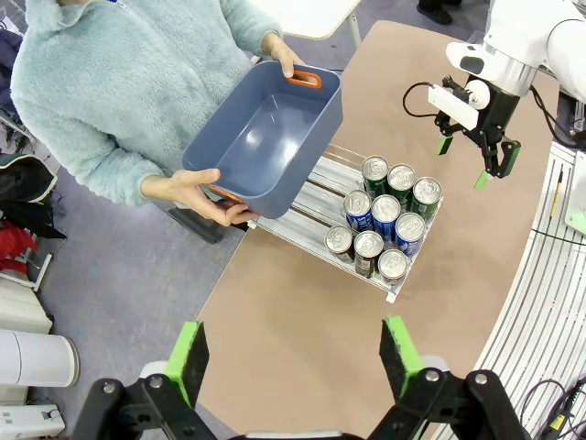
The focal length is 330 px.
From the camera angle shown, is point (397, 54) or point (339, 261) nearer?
point (339, 261)

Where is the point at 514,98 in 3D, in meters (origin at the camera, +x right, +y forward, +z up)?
(0.296, 0.354, 0.167)

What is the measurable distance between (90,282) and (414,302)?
224.9 cm

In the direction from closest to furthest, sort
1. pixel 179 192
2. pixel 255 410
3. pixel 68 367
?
1. pixel 179 192
2. pixel 255 410
3. pixel 68 367

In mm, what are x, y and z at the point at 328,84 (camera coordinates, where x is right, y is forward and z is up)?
(60, 562, 249)

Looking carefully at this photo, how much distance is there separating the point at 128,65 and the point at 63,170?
9.404ft

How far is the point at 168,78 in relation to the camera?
53.1 cm

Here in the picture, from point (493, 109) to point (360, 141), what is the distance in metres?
0.421

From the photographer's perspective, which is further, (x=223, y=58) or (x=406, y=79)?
(x=406, y=79)

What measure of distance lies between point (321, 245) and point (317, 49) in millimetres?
1905

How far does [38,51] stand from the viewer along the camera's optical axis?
356 mm

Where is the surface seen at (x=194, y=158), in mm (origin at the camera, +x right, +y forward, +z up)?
(-182, 571, 116)

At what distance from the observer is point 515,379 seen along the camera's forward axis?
0.612 m

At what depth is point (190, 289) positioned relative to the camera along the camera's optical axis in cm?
179.5

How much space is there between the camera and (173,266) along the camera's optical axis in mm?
1874

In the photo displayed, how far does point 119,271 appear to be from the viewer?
6.520 feet

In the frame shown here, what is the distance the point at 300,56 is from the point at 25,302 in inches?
109.32

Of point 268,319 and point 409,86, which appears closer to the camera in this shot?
point 268,319

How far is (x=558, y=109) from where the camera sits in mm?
1452

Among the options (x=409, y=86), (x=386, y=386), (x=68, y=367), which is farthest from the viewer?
(x=68, y=367)

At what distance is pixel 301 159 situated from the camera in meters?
0.521

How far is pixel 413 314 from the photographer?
0.625m

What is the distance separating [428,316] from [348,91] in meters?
0.597
